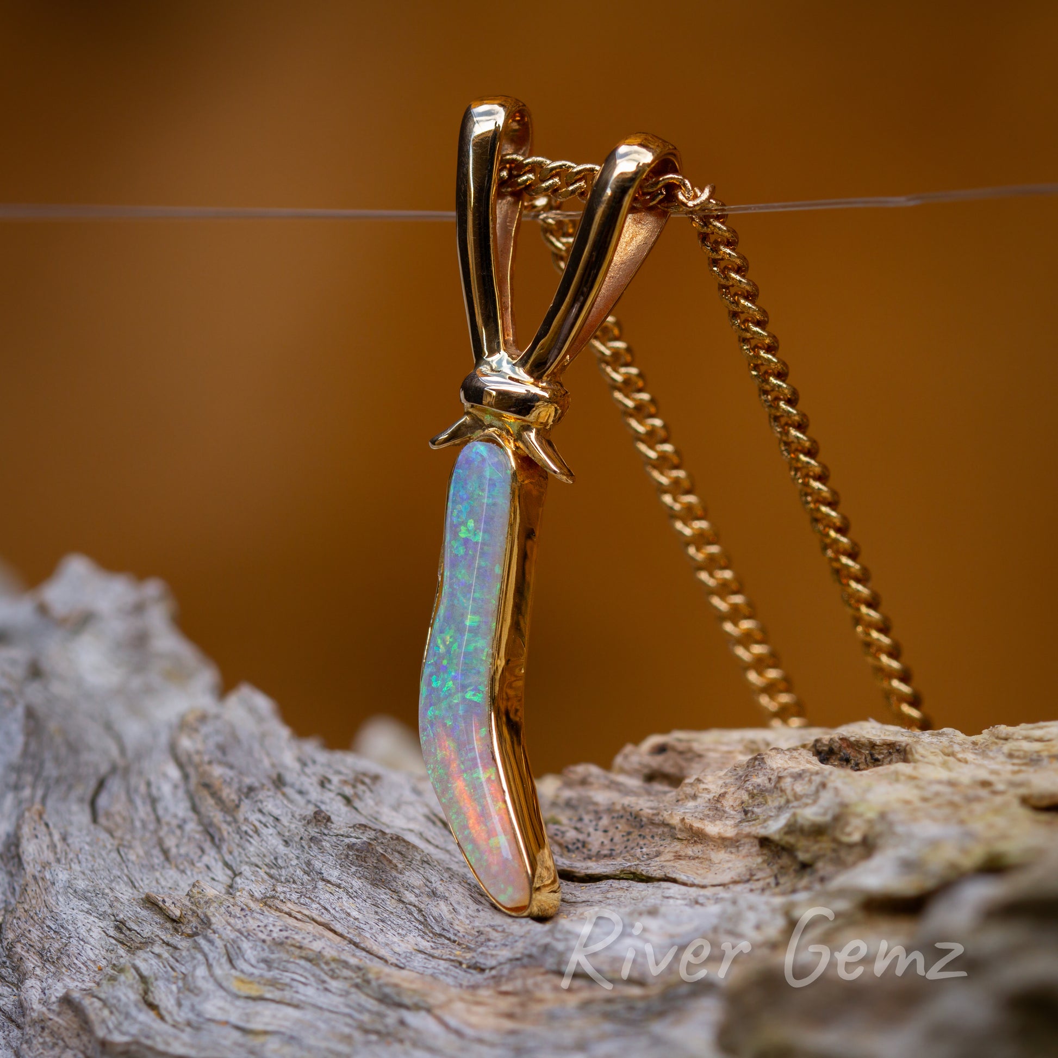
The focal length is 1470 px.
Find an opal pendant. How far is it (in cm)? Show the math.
Position in the image: (486, 672)
Edge pixels: (483, 440), (505, 910)
Apparent size = sqrt((505 - 483)^2 + (910 - 440)^2) = 471 px
Real size: about 1.7 cm
Depth = focal length * real size / apparent size = 1470 * 1.7 / 471 = 5.3 cm
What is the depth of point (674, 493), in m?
0.067
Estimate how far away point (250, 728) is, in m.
0.067
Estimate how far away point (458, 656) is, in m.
0.055
